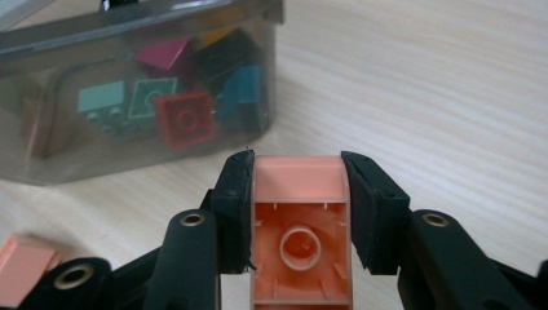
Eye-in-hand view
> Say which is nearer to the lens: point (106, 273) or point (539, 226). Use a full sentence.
When point (106, 273) and point (539, 226) are compared by distance to the camera, the closer is point (106, 273).
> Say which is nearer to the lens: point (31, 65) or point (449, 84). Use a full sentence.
When point (31, 65) and point (449, 84) are compared by distance to the camera, the closer is point (31, 65).
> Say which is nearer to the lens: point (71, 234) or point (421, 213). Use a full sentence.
When point (71, 234) and point (421, 213) are compared by distance to the camera, the closer is point (421, 213).
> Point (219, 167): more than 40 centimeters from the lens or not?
no
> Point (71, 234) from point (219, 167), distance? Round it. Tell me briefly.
The straight-line distance between point (71, 234) and point (219, 167) is 11 centimeters.
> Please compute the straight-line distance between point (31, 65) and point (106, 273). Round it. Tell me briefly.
Between point (31, 65) and point (106, 273), the distance is 8 centimeters.
